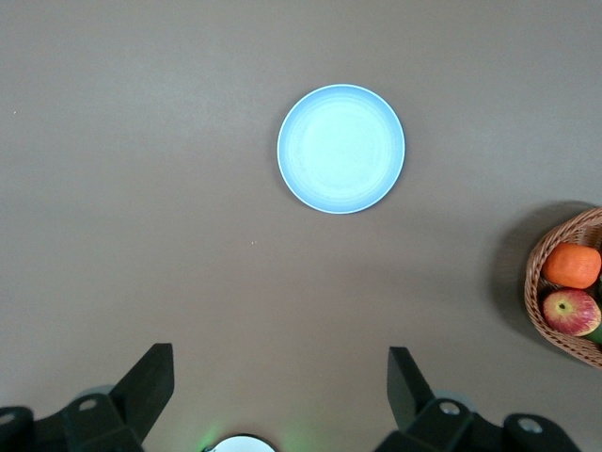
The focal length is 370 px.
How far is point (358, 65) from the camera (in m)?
0.567
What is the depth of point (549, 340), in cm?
58.1
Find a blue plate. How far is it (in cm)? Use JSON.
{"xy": [340, 149], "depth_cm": 58.9}
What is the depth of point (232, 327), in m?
0.669
